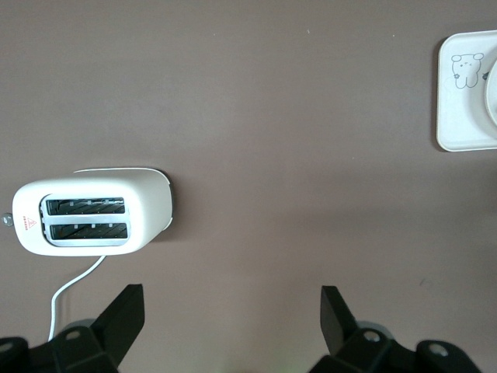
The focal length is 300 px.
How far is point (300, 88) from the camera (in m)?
0.59
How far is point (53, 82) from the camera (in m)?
0.60
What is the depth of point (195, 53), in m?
0.59
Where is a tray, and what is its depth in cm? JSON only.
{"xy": [467, 127], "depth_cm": 59.0}
